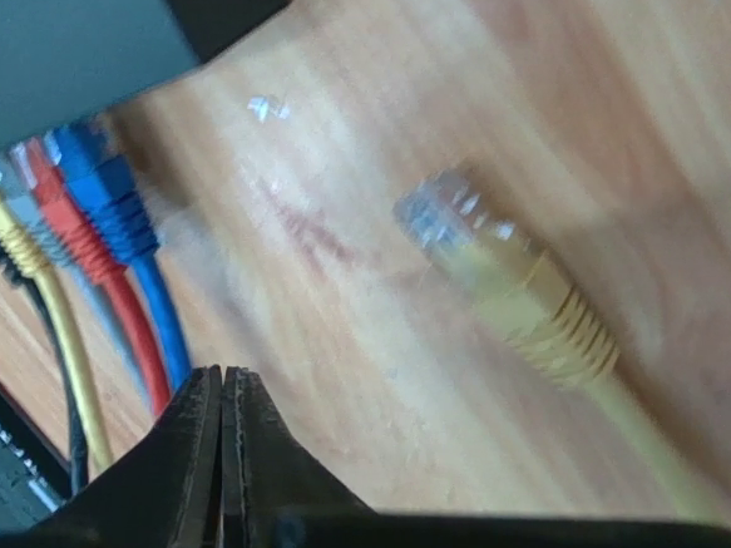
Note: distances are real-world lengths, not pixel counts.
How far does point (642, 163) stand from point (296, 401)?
0.111 meters

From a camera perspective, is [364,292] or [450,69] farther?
[364,292]

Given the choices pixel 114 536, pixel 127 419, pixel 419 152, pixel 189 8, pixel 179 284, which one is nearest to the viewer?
pixel 114 536

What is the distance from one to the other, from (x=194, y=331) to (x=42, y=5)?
0.340 ft

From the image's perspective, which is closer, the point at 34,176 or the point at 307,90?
the point at 307,90

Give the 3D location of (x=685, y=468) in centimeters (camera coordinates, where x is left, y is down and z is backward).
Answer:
(-5.5, 3.4, -15.3)

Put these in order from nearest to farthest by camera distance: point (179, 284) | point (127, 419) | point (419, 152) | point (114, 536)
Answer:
point (114, 536), point (419, 152), point (179, 284), point (127, 419)

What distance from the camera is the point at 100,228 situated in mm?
171

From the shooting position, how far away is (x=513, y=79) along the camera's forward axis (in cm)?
12.4

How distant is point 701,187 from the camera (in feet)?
0.398

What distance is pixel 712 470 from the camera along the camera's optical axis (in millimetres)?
151

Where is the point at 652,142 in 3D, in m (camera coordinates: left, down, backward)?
(-0.039, -0.018, -0.120)

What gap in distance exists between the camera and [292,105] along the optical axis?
147 millimetres

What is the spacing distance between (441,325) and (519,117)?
4.9cm

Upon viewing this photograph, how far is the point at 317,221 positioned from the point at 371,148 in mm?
23

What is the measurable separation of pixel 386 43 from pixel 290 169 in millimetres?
36

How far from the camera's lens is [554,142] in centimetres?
12.7

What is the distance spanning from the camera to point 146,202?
187 millimetres

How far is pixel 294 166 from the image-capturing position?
0.156 meters

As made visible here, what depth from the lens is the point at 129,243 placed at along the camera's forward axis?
0.559ft

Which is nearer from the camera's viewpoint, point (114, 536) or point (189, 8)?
point (114, 536)

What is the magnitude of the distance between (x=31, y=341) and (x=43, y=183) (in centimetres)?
11.7

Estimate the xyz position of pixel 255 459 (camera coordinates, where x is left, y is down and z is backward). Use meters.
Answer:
(0.013, 0.022, -0.096)
